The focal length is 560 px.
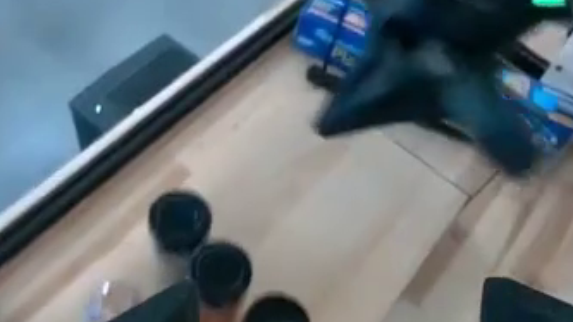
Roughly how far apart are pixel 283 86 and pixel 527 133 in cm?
43.7

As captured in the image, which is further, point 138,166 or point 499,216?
point 499,216

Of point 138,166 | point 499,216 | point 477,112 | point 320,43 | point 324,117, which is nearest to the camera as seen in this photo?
point 477,112

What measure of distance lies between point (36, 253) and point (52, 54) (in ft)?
4.100

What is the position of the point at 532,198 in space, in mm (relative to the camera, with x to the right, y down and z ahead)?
(285, 45, 642)

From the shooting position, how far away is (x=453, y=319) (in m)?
0.543

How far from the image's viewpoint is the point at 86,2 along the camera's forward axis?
5.715ft

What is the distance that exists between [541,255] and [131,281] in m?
0.433

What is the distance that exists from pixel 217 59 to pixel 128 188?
0.624ft

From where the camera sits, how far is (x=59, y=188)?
1.749 ft

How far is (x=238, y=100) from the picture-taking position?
0.641 m

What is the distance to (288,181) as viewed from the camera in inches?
21.40

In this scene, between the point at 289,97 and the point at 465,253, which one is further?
the point at 289,97

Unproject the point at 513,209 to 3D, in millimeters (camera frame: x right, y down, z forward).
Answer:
(258, 56, 630)

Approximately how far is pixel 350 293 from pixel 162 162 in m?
0.236

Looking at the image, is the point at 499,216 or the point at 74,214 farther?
the point at 499,216

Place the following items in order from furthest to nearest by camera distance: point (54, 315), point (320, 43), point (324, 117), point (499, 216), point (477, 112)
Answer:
1. point (320, 43)
2. point (499, 216)
3. point (54, 315)
4. point (324, 117)
5. point (477, 112)

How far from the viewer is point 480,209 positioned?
62.2cm

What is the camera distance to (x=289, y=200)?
1.747 feet

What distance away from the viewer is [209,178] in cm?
57.9

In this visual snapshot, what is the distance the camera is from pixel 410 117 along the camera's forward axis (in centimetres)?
32.0

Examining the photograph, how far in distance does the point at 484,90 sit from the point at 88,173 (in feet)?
1.372

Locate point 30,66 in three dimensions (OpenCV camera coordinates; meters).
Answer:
(-0.716, -0.261, 1.576)
